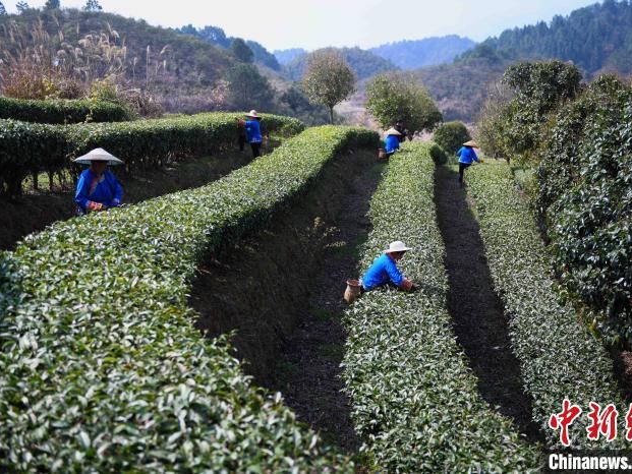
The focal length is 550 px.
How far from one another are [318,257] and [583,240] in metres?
6.31

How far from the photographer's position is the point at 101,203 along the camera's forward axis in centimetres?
892

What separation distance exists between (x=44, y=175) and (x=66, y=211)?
1.95 metres

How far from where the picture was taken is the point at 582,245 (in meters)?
7.92

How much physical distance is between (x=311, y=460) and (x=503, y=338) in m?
7.93

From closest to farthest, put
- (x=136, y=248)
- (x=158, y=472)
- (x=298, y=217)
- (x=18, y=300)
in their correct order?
1. (x=158, y=472)
2. (x=18, y=300)
3. (x=136, y=248)
4. (x=298, y=217)

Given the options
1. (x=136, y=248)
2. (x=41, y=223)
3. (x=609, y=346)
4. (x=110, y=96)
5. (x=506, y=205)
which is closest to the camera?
(x=136, y=248)

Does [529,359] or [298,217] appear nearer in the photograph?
[529,359]

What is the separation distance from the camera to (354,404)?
6526 millimetres

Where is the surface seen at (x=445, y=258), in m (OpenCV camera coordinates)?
(3.23, 0.55, 13.62)

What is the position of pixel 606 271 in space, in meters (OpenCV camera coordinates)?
(3.97, 0.47, 7.42)

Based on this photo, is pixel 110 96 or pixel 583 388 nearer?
pixel 583 388

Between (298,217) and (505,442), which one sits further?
(298,217)

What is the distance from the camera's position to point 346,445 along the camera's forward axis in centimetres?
658

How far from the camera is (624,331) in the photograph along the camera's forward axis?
24.4 ft

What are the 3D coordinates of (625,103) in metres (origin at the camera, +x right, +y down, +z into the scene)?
(5.62, -2.43, 9.85)

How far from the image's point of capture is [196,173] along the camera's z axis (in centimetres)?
1614

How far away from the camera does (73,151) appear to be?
11139 mm

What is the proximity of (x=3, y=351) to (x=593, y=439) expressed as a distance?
6.69 meters

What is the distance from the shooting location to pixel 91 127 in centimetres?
1242

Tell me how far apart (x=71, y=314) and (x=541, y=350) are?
7.25 m

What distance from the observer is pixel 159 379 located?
3.80m

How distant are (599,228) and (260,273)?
5.56 meters
